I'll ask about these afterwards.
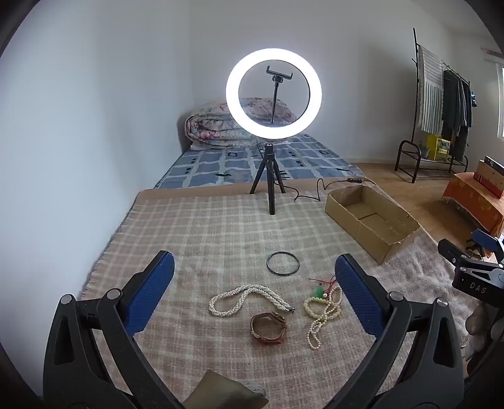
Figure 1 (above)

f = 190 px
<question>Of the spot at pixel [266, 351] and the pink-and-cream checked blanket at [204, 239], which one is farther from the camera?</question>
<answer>the pink-and-cream checked blanket at [204, 239]</answer>
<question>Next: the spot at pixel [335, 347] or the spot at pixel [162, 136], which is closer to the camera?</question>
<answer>the spot at pixel [335, 347]</answer>
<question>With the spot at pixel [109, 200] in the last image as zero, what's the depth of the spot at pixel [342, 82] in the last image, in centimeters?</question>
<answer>101.9 cm</answer>
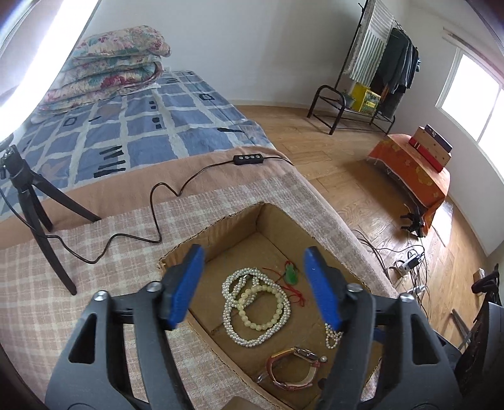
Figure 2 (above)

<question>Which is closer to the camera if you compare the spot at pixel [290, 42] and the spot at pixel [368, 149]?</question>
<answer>the spot at pixel [290, 42]</answer>
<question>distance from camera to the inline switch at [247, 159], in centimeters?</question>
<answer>41.5 cm</answer>
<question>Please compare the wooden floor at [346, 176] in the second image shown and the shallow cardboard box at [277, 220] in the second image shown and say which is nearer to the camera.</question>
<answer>the shallow cardboard box</answer>
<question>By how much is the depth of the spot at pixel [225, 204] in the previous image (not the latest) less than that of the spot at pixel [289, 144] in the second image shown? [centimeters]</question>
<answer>60.2 cm</answer>
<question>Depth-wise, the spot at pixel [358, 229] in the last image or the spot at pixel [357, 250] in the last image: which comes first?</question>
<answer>the spot at pixel [357, 250] in the last image</answer>
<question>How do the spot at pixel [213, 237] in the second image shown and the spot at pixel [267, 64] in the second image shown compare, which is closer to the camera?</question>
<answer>the spot at pixel [213, 237] in the second image shown</answer>
